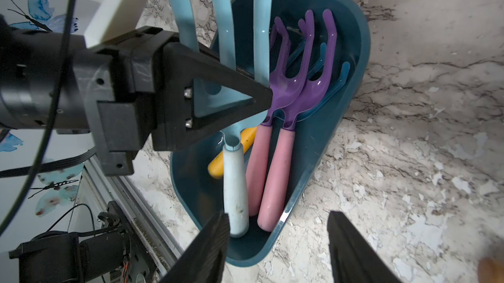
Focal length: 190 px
Q: Looking at the image, how far left or right of the fingertips is the yellow handle seen at (215, 168)? In centimetres, please.
A: 7.5 to the left
Q: What's the range from the camera to the yellow handle seen at (215, 168)? In centimetres, please. Number only.
A: 25.7
